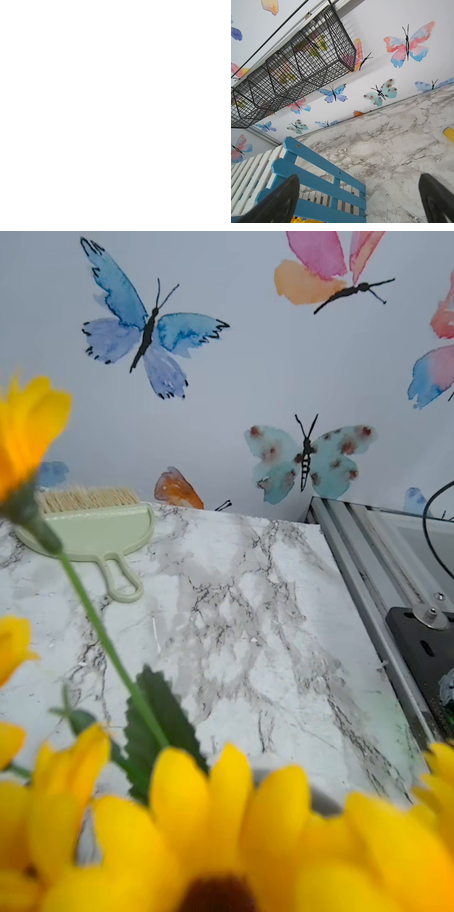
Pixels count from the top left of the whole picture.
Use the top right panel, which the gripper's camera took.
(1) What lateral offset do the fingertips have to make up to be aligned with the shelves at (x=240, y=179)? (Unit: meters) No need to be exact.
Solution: 0.23 meters to the left.
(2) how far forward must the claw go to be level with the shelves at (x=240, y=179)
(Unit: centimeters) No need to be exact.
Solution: Estimated 10 centimeters.
